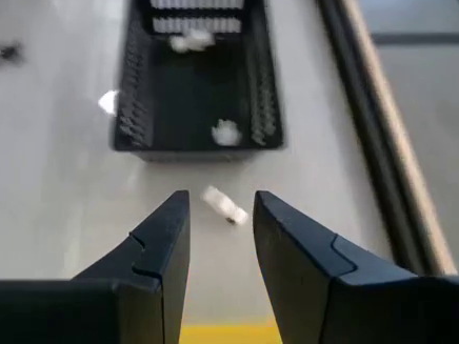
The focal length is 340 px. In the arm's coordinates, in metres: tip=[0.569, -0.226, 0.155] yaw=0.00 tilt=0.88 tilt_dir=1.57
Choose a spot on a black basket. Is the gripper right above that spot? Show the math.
Black basket: at (191, 89)
Spot straight below the gripper: (212, 284)
Error right in the image ≈ -0.015 m
Error up in the image ≈ 0.154 m
Image right, in the arm's axes = (cos(yaw), sin(yaw)) = (cos(0.00), sin(0.00)) = (1.000, 0.000)
Image up, in the arm's axes = (-sin(yaw), cos(yaw)) = (0.000, 1.000)
Move = error right × image right + error up × image up = -0.015 × (1.000, 0.000) + 0.154 × (0.000, 1.000) = (-0.015, 0.154) m
Goal = tip + move = (0.569, -0.226) + (-0.015, 0.154) = (0.554, -0.072) m
Length of the move = √((-0.015)² + 0.154²) = 0.155 m
Lined up (within 0.02 m)? 0.155 ≥ 0.02, so no
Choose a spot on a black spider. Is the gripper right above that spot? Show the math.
Black spider: at (7, 49)
Spot straight below the gripper: (212, 284)
Error right in the image ≈ -0.187 m
Error up in the image ≈ 0.203 m
Image right, in the arm's axes = (cos(yaw), sin(yaw)) = (cos(0.00), sin(0.00)) = (1.000, 0.000)
Image up, in the arm's axes = (-sin(yaw), cos(yaw)) = (0.000, 1.000)
Move = error right × image right + error up × image up = -0.187 × (1.000, 0.000) + 0.203 × (0.000, 1.000) = (-0.187, 0.203) m
Goal = tip + move = (0.569, -0.226) + (-0.187, 0.203) = (0.382, -0.023) m
Length of the move = √((-0.187)² + 0.203²) = 0.276 m
Lined up (within 0.02 m)? 0.276 ≥ 0.02, so no
